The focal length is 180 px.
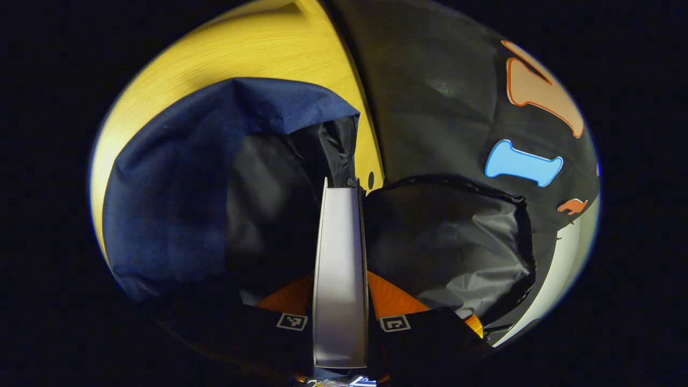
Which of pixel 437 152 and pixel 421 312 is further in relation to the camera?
pixel 437 152

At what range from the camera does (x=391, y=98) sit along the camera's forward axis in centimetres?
32.8

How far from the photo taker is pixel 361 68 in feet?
0.91

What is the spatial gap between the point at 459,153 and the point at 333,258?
46.3 centimetres

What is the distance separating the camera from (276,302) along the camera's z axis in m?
0.08

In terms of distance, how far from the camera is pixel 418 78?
0.819 ft

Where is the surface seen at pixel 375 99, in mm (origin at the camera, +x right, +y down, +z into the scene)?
(78, -269, 352)

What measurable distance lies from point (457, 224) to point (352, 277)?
122 millimetres

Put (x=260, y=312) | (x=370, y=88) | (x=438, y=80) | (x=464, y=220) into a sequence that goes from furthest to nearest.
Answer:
(x=370, y=88) > (x=438, y=80) > (x=464, y=220) > (x=260, y=312)

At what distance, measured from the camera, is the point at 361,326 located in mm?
74

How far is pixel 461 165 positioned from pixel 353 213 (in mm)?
450

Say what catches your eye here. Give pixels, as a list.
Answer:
- navy schoolbag (178,183)
- yellow wooden worktop (258,49)

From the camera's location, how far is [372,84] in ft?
1.02

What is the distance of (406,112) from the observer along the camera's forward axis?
34.8cm

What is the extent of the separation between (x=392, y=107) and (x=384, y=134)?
0.345 feet

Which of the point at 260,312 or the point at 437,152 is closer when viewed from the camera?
the point at 260,312

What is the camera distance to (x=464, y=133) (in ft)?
1.05

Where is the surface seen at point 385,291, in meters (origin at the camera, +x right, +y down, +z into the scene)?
(0.028, 0.072, 0.097)
